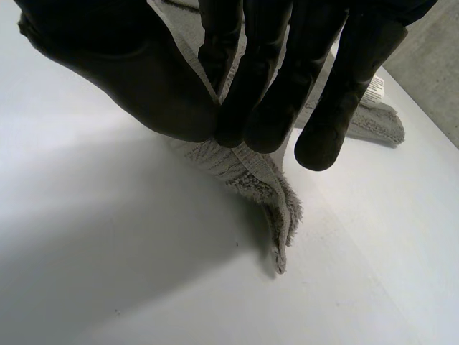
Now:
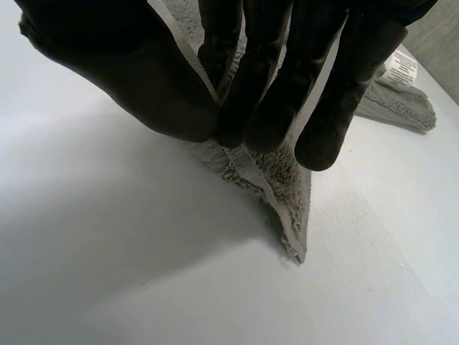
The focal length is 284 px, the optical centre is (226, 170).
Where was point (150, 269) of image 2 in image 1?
[124, 295]
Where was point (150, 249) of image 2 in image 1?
[124, 275]
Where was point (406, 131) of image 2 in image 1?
[376, 146]
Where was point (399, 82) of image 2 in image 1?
[369, 99]
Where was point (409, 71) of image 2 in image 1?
[377, 89]
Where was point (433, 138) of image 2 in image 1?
[402, 152]
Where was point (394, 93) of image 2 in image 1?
[364, 110]
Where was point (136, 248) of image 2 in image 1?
[111, 275]
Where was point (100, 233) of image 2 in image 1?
[75, 262]
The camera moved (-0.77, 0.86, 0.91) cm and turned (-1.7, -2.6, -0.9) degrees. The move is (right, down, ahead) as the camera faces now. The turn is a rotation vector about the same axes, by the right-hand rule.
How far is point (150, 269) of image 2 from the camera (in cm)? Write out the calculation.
Match in image 1: (124, 295)
Lens distortion: small
Without the rotation = (124, 295) rotated by (1.7, 2.6, 0.9) degrees = (138, 282)
Disparity in y = 282 − 269 = 13 px
Pixels from centre = 282 − 170 = 112 px
Depth = (focal length × move down − pixels from centre × move ahead) / disparity = (284 × 0.86 − 112 × 0.91) / 13 = (244.24 − 101.92) / 13 = 142.32 / 13 = 10.9 cm
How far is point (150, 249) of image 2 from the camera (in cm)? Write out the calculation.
Match in image 1: (124, 275)
Lens distortion: small
Without the rotation = (124, 275) rotated by (1.7, 2.6, 0.9) degrees = (138, 263)
Disparity in y = 263 − 249 = 14 px
Pixels from centre = 263 − 170 = 93 px
Depth = (focal length × move down − pixels from centre × move ahead) / disparity = (284 × 0.86 − 93 × 0.91) / 14 = (244.24 − 84.63) / 14 = 159.61 / 14 = 11.4 cm
